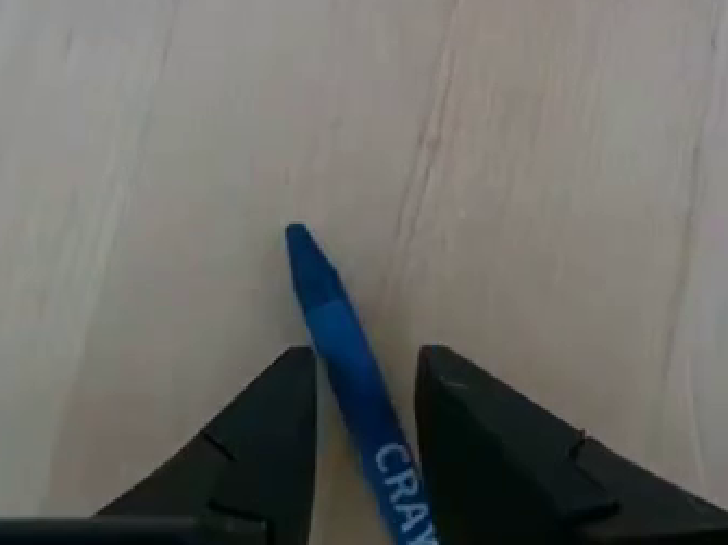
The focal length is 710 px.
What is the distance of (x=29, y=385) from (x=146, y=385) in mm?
20

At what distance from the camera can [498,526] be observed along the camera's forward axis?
71 mm

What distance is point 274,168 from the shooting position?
0.119m

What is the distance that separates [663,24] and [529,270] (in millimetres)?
48

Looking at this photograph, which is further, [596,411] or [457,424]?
[596,411]

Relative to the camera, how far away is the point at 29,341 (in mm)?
114

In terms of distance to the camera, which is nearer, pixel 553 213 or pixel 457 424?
pixel 457 424

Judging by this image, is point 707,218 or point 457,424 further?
point 707,218

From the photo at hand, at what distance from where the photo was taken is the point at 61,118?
11.8 centimetres

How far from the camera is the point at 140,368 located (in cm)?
11.4

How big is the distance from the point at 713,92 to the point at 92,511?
0.409ft

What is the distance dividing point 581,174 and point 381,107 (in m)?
0.035

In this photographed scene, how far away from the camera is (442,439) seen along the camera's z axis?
0.089 m

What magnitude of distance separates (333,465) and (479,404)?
36 millimetres

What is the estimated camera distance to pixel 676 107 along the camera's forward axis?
4.82 inches

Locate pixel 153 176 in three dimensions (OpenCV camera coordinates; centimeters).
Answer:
(-3.6, -1.6, 11.8)

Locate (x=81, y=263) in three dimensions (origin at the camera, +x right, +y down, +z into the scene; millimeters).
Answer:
(-48, -1, 116)

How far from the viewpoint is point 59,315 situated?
0.115 meters

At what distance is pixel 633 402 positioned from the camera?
0.117 metres

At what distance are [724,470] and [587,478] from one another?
2.37 inches

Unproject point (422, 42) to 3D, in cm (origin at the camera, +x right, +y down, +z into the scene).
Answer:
(1.0, -4.0, 12.2)
